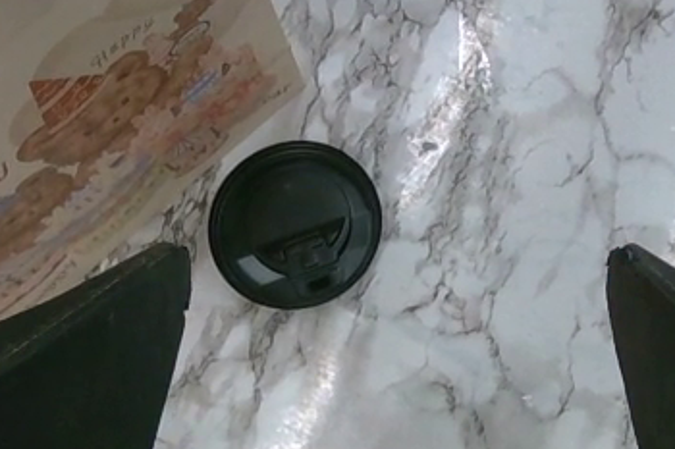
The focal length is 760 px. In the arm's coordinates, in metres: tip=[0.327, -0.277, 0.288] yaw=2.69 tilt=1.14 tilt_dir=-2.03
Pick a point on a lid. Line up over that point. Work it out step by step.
Lid: at (296, 220)
Going straight down, the gripper lands at: (407, 333)
Error right in the picture ~ -0.061 m
Error up in the picture ~ 0.060 m
Picture right, in the arm's axes = (cos(yaw), sin(yaw)) = (cos(2.69), sin(2.69)) = (-0.900, 0.436)
Picture up, in the arm's axes = (-sin(yaw), cos(yaw)) = (-0.436, -0.900)
Move = error right * picture right + error up * picture up = -0.061 * (-0.900, 0.436) + 0.060 * (-0.436, -0.900) = (0.029, -0.081) m
Goal = tip + move = (0.327, -0.277) + (0.029, -0.081) = (0.356, -0.358) m
Length of the move = sqrt(0.029**2 + (-0.081)**2) = 0.086 m
Lined up to begin with (within 0.02 m)? 0.086 >= 0.02, so no
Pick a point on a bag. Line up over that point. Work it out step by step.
Bag: at (43, 31)
Going straight down, the gripper lands at: (407, 333)
Error right in the picture ~ -0.106 m
Error up in the picture ~ 0.076 m
Picture right, in the arm's axes = (cos(yaw), sin(yaw)) = (cos(2.69), sin(2.69)) = (-0.900, 0.436)
Picture up, in the arm's axes = (-sin(yaw), cos(yaw)) = (-0.436, -0.900)
Move = error right * picture right + error up * picture up = -0.106 * (-0.900, 0.436) + 0.076 * (-0.436, -0.900) = (0.062, -0.115) m
Goal = tip + move = (0.327, -0.277) + (0.062, -0.115) = (0.389, -0.392) m
Length of the move = sqrt(0.062**2 + (-0.115)**2) = 0.131 m
Lined up to begin with (within 0.02 m)? 0.131 >= 0.02, so no
